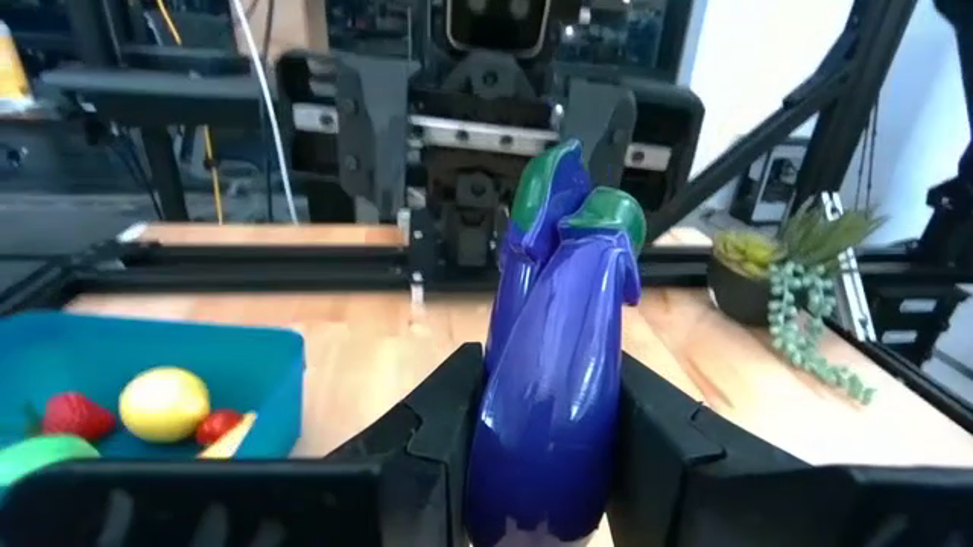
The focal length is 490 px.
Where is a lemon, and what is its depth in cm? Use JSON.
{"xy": [163, 400], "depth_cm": 28.1}
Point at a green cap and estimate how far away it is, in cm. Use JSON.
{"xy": [610, 210], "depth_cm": 9.2}
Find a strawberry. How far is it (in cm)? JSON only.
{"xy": [76, 417], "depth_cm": 28.1}
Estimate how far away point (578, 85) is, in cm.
20.4
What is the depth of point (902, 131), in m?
2.730
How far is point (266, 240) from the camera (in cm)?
54.5
